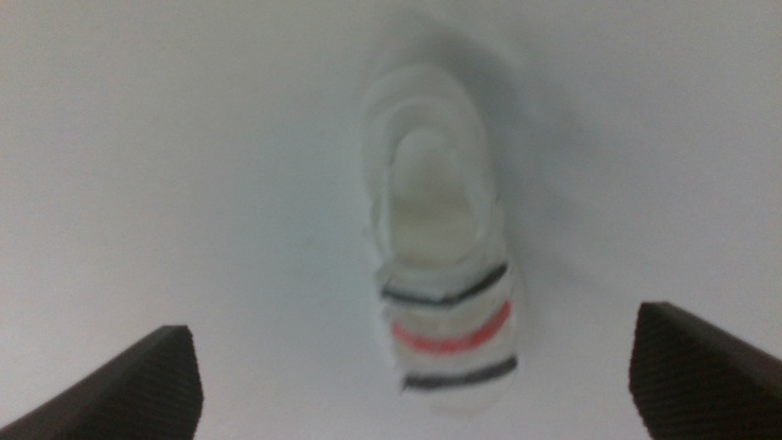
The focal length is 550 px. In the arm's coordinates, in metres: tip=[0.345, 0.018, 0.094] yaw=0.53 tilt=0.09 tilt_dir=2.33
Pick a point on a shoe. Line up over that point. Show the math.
Shoe: pixel (446, 276)
Going straight down, the gripper lands at: (410, 256)
Error right in the image ≈ 0.011 m
Error up in the image ≈ -0.005 m
Image right, in the arm's axes = (cos(yaw), sin(yaw)) = (cos(0.53), sin(0.53)) = (0.863, 0.506)
Image up, in the arm's axes = (-sin(yaw), cos(yaw)) = (-0.506, 0.863)
Move = error right × image right + error up × image up = 0.011 × (0.863, 0.506) + (-0.005) × (-0.506, 0.863) = (0.012, 0.001) m
Target = tip + move = (0.345, 0.018) + (0.012, 0.001) = (0.357, 0.019) m
Length of the move = √(0.012² + 0.001²) = 0.012 m
Already lined up (within 0.02 m)? 0.012 < 0.02, so yes
